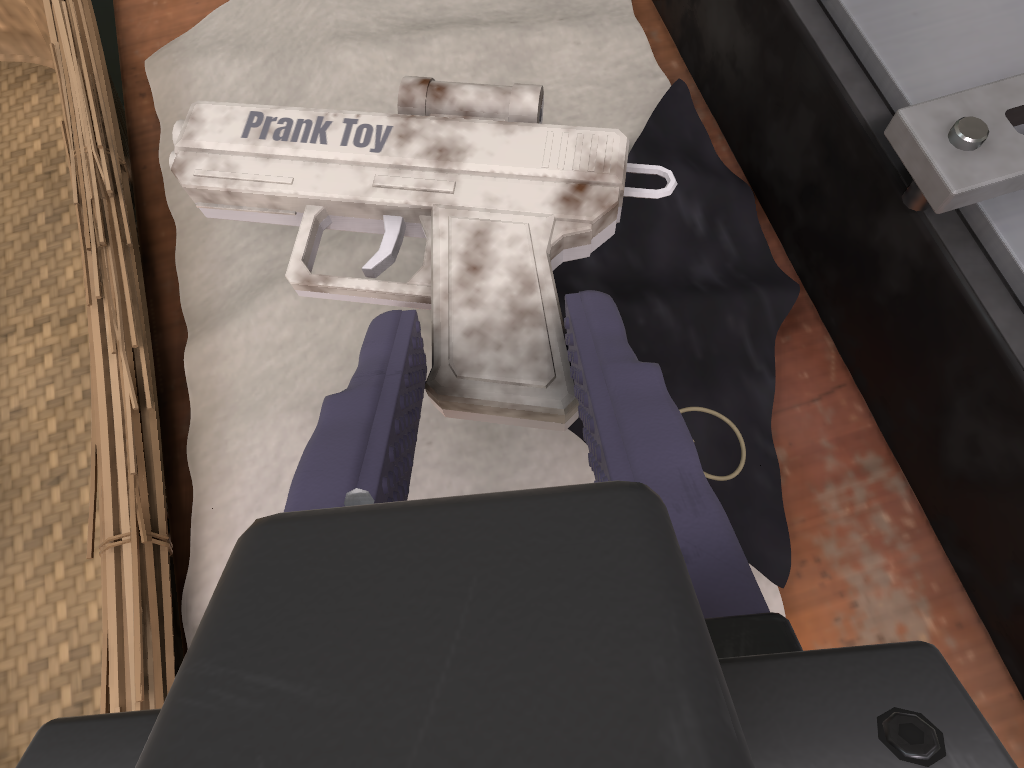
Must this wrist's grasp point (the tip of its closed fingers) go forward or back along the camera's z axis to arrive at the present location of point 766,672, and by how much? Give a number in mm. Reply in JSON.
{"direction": "back", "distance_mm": 108}

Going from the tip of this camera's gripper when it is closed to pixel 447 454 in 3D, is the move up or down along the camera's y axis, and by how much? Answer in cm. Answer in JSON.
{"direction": "down", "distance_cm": 3.9}

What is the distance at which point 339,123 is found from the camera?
0.631ft

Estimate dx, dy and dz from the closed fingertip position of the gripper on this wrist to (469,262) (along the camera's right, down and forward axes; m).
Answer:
(-0.006, -0.018, 0.005)

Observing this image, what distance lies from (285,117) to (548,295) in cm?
9.2

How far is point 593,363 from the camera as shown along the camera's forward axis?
133 millimetres

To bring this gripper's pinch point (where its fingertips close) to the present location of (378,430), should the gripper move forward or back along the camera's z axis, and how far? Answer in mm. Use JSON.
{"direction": "back", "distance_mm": 49}

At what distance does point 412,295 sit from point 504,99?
6.4 cm

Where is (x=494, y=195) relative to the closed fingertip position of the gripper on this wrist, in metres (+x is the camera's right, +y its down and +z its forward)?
(0.000, -0.037, 0.014)

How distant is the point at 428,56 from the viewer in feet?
1.098

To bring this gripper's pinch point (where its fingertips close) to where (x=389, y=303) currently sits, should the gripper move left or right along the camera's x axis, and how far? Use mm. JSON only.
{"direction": "left", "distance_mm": 28}

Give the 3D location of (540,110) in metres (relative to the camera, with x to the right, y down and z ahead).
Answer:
(0.008, -0.078, 0.200)

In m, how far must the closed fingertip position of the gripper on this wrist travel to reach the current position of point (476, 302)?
0.009

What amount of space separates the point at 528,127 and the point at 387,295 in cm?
5.9

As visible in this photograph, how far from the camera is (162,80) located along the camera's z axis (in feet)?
1.120

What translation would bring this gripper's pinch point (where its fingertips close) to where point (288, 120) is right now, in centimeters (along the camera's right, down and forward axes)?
(-5.8, -6.1, 2.5)

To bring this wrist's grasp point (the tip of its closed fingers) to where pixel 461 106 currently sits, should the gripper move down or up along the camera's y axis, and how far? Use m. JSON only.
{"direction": "up", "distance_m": 0.066}

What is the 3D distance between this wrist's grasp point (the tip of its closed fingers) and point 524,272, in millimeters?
17

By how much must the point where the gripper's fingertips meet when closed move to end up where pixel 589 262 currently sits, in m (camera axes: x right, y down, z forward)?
(0.037, -0.038, 0.123)

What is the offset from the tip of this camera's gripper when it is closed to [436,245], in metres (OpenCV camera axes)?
(-0.015, -0.023, 0.009)
